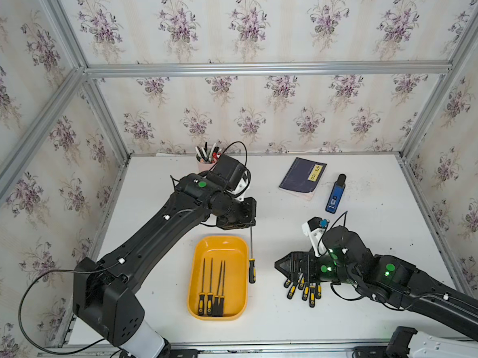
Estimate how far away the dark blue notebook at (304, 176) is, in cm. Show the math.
Real span ≈ 13.1 cm
Edge pixels: (288, 170), (319, 183)
Span in the image = √((319 - 288)² + (183 - 170)²) = 34 px
Focal length ≈ 300 px
Depth = focal length · real span / span in the image = 300 · 13.1 / 34 = 115.6 cm
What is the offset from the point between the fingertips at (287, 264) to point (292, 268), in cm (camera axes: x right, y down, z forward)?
0.1, -2.1, -9.9
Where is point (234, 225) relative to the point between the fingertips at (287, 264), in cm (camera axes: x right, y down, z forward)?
-13.1, -10.7, -4.7
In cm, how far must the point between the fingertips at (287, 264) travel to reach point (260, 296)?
18.9
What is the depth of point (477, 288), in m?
0.906
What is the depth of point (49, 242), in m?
0.822
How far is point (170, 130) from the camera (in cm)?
117.9
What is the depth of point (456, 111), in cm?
98.7
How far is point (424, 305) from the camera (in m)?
0.494
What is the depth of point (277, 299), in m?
0.859
